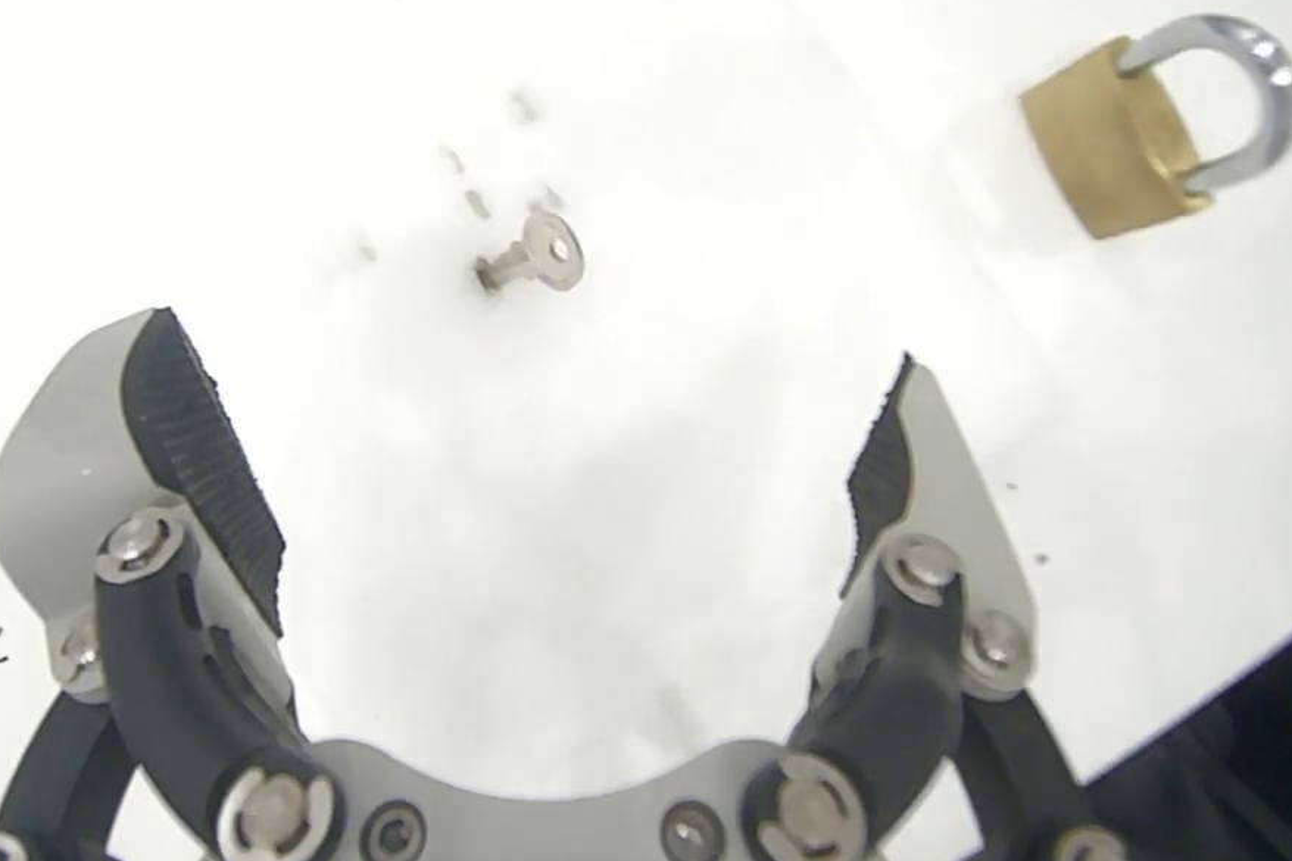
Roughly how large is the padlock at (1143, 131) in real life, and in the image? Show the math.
Physical span: about 5.6 cm
Edge pixels: (1054, 176), (1290, 58)
Apparent span = sqrt((1290 - 1054)^2 + (176 - 58)^2) = 264 px
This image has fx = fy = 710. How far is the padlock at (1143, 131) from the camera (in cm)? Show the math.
Depth = focal length * physical span / apparent span = 710 * 5.6 / 264 = 15.1 cm
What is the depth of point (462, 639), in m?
0.180
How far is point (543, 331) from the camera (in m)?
0.184
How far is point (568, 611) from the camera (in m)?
0.180
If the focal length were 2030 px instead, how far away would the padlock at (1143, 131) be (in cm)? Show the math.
Depth = focal length * physical span / apparent span = 2030 * 5.6 / 264 = 43.1 cm
